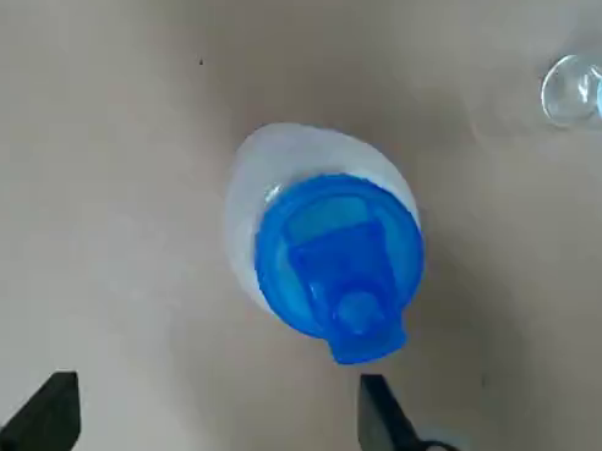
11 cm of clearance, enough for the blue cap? Yes.
